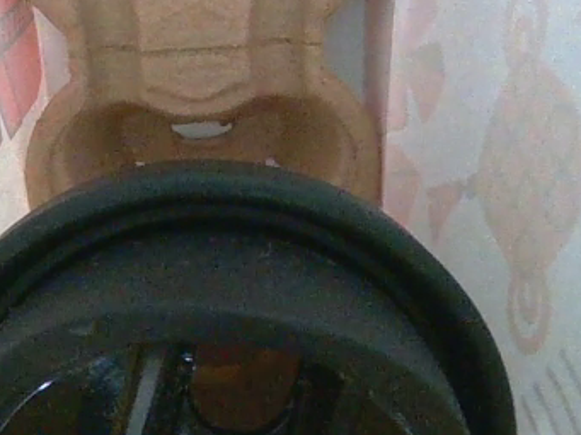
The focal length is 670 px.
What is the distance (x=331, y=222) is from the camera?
0.090m

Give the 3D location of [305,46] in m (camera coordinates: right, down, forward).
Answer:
(0.004, -0.047, 0.191)

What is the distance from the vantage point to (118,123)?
8.13 inches

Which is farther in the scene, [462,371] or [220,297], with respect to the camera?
[462,371]

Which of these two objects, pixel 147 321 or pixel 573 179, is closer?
pixel 147 321

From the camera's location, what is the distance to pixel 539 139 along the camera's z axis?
130mm

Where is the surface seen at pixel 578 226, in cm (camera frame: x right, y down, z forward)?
(4.9, 0.2, 12.0)

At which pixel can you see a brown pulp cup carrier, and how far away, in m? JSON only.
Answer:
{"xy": [193, 11], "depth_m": 0.184}

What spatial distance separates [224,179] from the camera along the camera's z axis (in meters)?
0.086

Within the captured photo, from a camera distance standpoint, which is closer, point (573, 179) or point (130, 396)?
point (130, 396)

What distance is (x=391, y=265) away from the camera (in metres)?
0.093

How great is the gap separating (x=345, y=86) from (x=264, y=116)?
0.029m

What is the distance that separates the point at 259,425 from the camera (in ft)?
0.270

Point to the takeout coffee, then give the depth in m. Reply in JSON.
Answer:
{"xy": [210, 420], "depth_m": 0.082}

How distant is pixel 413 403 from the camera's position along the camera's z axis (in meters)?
0.077

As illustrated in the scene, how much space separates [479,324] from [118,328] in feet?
0.167

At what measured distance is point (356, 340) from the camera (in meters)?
0.074

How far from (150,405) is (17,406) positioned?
0.015m
